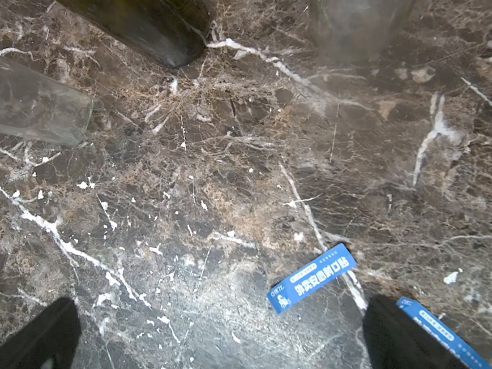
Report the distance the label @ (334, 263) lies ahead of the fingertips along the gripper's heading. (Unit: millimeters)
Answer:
Around 121 millimeters forward.
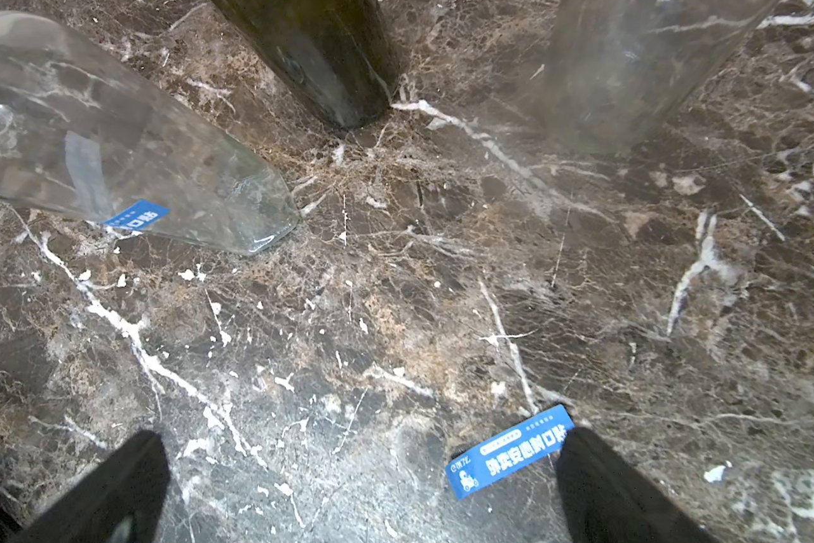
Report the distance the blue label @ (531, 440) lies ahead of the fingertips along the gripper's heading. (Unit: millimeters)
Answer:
Around 106 millimeters forward.
